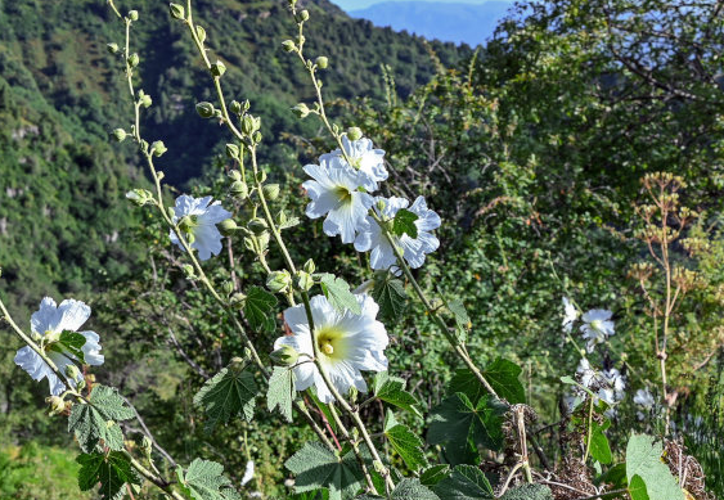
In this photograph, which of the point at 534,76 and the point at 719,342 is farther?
the point at 534,76

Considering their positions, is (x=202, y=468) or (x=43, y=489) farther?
(x=43, y=489)

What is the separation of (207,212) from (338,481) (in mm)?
520

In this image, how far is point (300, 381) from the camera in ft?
3.69

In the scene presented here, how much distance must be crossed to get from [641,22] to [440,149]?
3.78m

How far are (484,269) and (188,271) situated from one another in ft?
17.0

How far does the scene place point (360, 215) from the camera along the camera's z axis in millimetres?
1405

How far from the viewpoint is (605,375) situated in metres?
2.42

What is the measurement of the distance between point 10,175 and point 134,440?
81951mm

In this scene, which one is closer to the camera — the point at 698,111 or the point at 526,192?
the point at 526,192

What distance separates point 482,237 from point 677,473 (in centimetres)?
522

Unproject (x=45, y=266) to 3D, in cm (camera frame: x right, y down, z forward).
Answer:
(-2707, 125, 6855)

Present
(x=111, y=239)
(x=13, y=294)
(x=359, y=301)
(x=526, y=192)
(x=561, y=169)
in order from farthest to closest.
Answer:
1. (x=111, y=239)
2. (x=13, y=294)
3. (x=561, y=169)
4. (x=526, y=192)
5. (x=359, y=301)

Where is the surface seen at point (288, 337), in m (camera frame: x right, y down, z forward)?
(-0.10, 0.12, 1.16)

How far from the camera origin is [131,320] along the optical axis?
22.2 ft

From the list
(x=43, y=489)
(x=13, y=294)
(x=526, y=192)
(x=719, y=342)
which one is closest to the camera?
(x=719, y=342)

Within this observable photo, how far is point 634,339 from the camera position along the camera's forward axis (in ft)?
17.0

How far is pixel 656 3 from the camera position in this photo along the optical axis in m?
10.7

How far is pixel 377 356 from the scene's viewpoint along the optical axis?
3.96ft

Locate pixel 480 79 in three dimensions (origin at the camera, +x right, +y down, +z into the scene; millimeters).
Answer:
(1560, -2331, 12475)

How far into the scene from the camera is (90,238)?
2854 inches

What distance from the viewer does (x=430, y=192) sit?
763 centimetres

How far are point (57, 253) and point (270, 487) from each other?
72.0 metres
